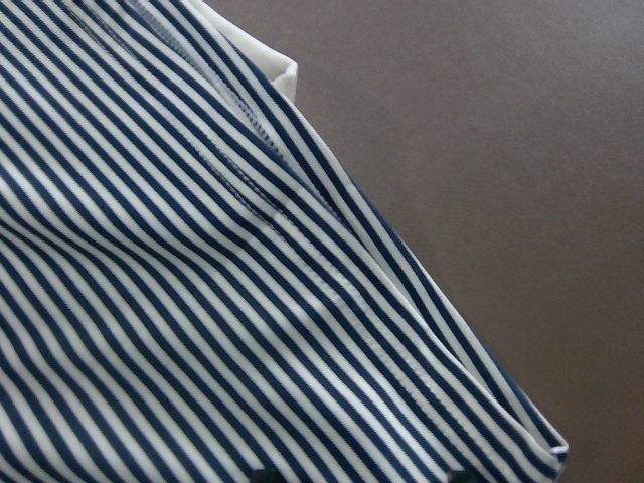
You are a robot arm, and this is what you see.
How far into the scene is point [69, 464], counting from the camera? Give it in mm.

144

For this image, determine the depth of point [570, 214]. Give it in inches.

7.3

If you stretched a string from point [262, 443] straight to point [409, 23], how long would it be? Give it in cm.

18.5

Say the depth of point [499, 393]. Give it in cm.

15.8

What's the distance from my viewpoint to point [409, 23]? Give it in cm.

21.2

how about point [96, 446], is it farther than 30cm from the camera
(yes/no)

no

